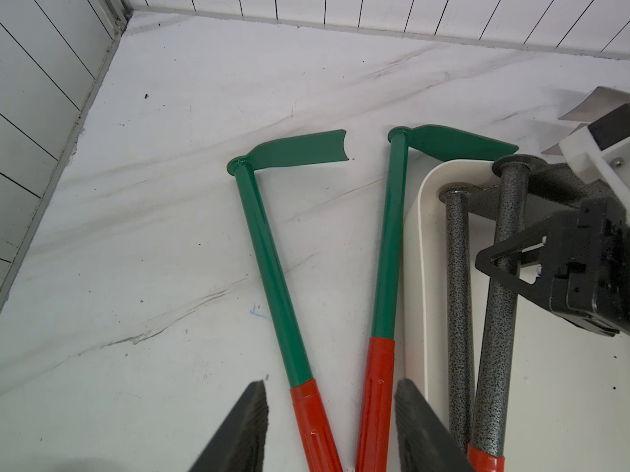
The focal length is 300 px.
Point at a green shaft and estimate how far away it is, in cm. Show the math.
Position in the image: (292, 347)
Endpoints: (241, 162), (302, 384)
Size in the image = √((302 - 241)² + (384 - 162)²) = 230 px
Real size ≈ 22.1 cm
Distance from the camera = focal length · real size / size in the image = 300 · 22.1 / 230 = 28.8 cm
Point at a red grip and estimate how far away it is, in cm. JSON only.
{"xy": [374, 426], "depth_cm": 24.9}
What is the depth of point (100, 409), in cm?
25.7
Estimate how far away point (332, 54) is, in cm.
43.4
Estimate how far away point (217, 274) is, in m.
0.305
